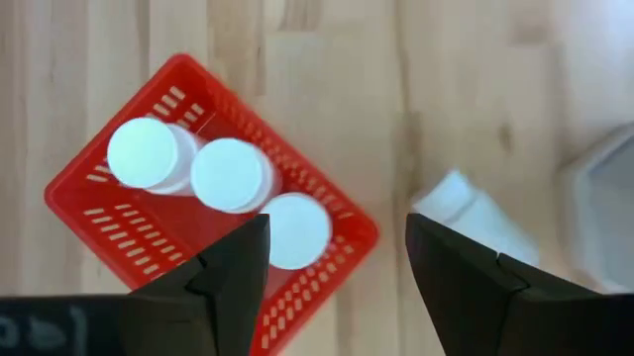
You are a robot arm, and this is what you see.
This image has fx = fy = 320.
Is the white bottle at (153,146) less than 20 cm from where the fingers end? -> Yes
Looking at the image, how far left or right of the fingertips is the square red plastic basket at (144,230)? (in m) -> Left: 0.122 m
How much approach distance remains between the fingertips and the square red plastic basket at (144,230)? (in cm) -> 8.8 cm
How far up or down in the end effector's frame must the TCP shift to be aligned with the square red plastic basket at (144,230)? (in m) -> Down: 0.051 m
